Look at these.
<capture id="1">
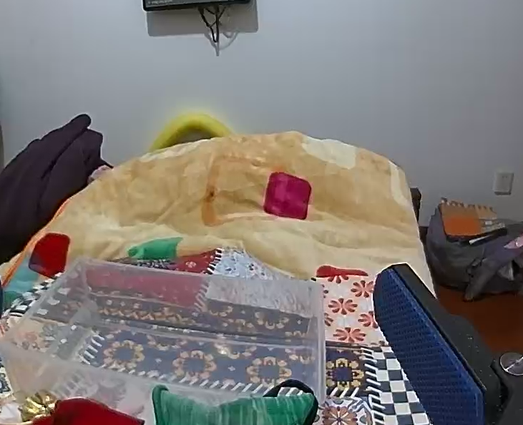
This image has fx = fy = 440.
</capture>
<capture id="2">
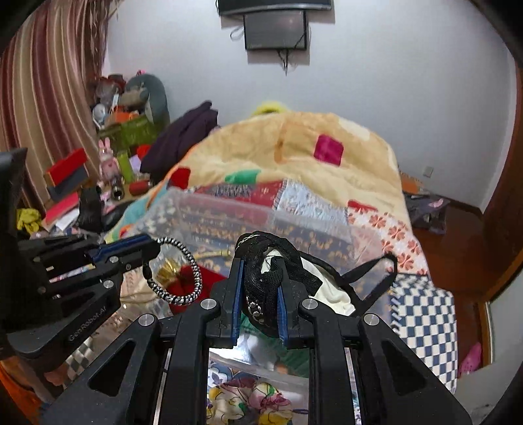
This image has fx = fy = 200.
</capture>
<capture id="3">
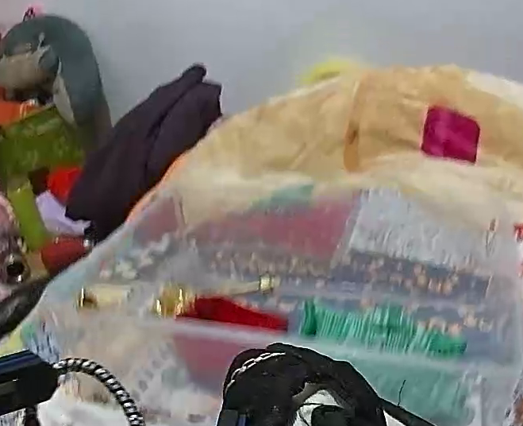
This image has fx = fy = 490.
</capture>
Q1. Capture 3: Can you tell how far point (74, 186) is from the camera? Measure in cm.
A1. Around 96.1 centimetres

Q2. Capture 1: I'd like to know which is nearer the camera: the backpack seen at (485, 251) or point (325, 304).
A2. Point (325, 304)

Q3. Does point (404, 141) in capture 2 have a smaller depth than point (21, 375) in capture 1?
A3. No

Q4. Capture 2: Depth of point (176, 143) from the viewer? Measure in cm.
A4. Around 70.5 centimetres

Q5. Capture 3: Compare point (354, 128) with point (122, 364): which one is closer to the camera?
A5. Point (122, 364)

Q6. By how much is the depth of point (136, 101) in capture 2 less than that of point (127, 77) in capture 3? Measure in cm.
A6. 57.3 centimetres

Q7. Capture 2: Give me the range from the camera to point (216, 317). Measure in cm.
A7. Around 7.4 centimetres

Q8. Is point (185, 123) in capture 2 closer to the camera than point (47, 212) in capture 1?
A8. Yes

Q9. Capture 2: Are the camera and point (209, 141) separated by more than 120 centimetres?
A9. No

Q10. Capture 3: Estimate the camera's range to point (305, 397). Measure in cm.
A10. Around 11.8 centimetres

